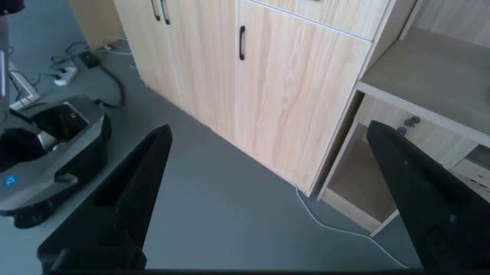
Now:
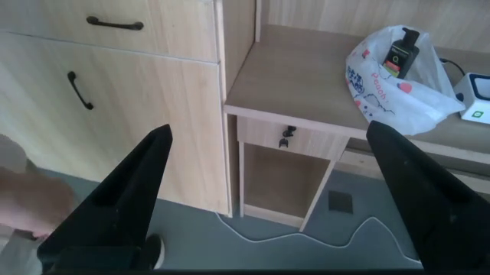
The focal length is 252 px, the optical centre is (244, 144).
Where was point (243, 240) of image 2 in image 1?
[313, 219]
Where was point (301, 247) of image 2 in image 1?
[367, 249]
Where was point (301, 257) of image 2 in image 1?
[364, 258]
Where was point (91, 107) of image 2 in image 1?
[243, 58]
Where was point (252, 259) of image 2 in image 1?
[316, 238]
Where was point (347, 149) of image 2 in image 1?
[467, 157]
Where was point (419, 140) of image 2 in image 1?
out of view
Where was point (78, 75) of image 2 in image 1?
[247, 29]
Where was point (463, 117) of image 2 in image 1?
out of view
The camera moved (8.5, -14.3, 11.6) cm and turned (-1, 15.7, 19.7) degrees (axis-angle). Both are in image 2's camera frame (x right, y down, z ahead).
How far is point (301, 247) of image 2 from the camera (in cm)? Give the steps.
Same point in image 1: (367, 249)
Lens distortion: small
With the camera's turn undone = (367, 249) rotated by (1, -15.7, -19.7) degrees = (314, 202)
Disparity in y = 202 - 247 = -45 px
Pixels from centre = 202 - 144 = 58 px
Depth = (focal length * move down - pixels from centre * move ahead) / disparity = (252 * (-14.3) - 58 * 11.6) / (-45) = (-3603.6 - 672.8) / (-45) = -4276.4 / (-45) = 95.0 cm
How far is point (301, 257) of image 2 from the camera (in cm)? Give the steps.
Same point in image 1: (364, 258)
Lens distortion: small
With the camera's turn undone = (364, 258) rotated by (1, -15.7, -19.7) degrees = (314, 211)
Disparity in y = 211 - 257 = -46 px
Pixels from centre = 211 - 144 = 67 px
Depth = (focal length * move down - pixels from centre * move ahead) / disparity = (252 * (-14.3) - 67 * 11.6) / (-46) = (-3603.6 - 777.2) / (-46) = -4380.8 / (-46) = 95.2 cm
